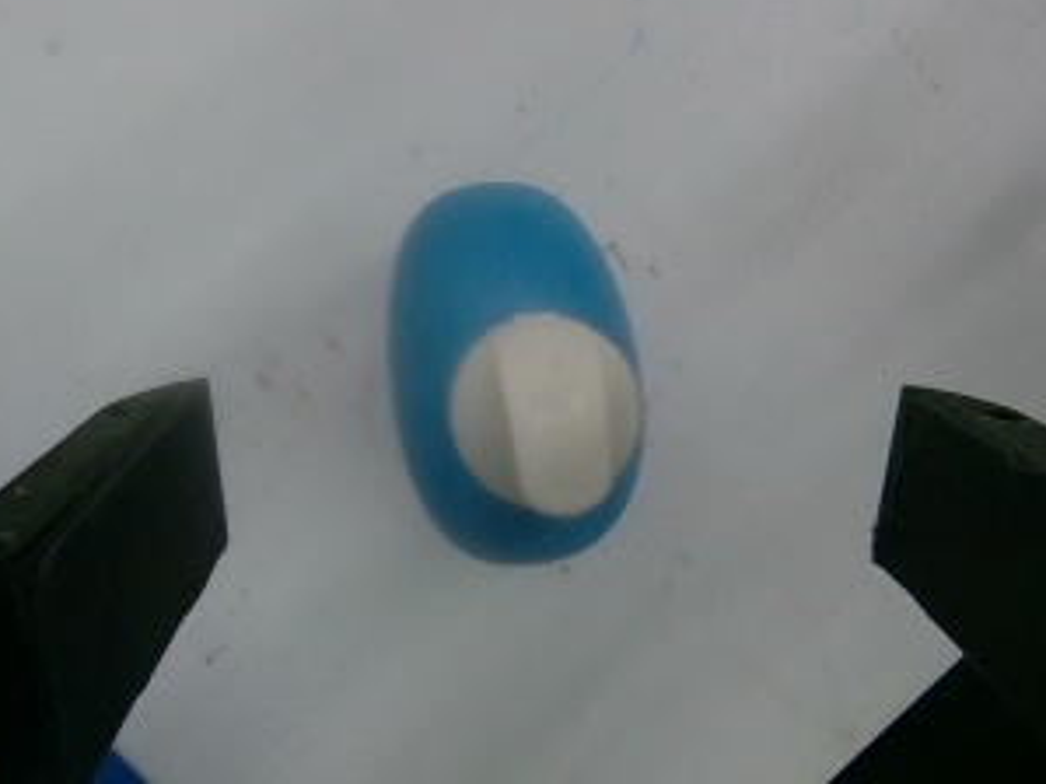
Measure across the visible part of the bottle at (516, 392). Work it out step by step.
Actual size ≈ 8.0 cm
Edge pixels: (489, 187), (539, 561)
Size in the image = √((539 - 489)² + (561 - 187)²) = 377 px
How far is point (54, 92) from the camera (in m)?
0.301
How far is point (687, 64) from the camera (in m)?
0.325
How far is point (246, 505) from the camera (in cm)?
31.0
